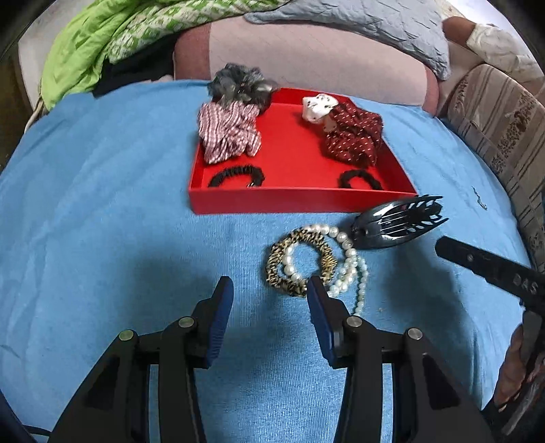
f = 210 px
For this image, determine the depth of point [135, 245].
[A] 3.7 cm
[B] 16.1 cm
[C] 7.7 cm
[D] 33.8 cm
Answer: B
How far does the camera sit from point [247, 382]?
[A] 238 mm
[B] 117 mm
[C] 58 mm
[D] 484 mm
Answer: B
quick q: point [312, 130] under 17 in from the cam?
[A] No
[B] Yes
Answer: B
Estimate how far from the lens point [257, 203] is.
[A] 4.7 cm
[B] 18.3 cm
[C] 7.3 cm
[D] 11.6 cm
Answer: B
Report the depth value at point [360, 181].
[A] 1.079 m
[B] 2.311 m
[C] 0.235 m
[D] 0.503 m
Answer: C
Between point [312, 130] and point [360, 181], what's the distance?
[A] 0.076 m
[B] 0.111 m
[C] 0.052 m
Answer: B
